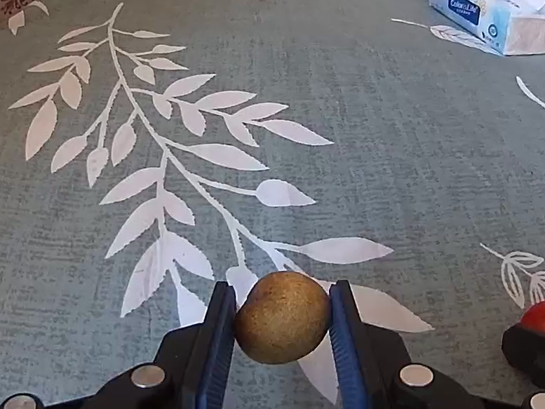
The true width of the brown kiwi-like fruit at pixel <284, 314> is 2.3 centimetres.
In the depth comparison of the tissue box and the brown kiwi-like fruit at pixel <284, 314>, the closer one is the brown kiwi-like fruit.
